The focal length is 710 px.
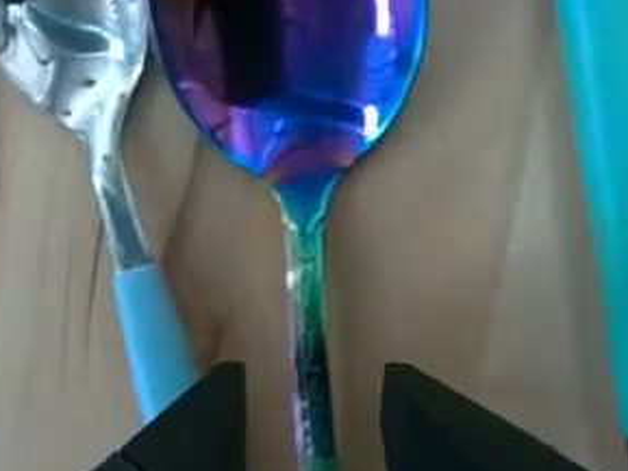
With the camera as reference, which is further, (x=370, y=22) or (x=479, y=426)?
(x=370, y=22)

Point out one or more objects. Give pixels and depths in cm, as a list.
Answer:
- iridescent spoon (290, 68): 11.0 cm

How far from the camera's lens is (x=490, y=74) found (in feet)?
0.388

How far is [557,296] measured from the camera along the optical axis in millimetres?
118

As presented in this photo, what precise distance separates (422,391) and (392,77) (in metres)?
0.048

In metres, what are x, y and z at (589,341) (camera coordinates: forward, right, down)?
(0.118, 0.044, 0.017)

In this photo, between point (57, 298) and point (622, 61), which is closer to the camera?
point (622, 61)

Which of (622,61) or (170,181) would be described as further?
(170,181)

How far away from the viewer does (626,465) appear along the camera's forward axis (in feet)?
0.382

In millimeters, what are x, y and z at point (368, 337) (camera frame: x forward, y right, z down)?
(121, 9, 17)

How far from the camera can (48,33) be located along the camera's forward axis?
0.390 ft

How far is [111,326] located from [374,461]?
0.174ft

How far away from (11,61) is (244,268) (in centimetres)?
5.4

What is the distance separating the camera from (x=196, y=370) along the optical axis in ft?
0.384

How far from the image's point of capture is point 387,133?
0.369 feet

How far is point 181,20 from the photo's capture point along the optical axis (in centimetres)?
11.2

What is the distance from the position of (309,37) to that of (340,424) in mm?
64

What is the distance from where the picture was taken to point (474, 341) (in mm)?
119
